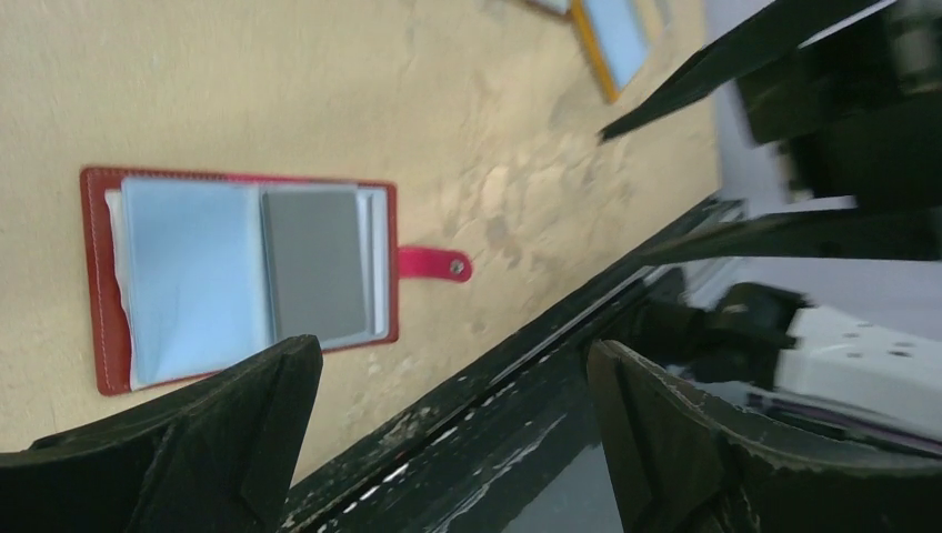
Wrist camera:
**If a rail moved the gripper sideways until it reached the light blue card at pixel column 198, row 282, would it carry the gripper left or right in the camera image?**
left

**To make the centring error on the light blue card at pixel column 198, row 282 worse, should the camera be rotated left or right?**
right

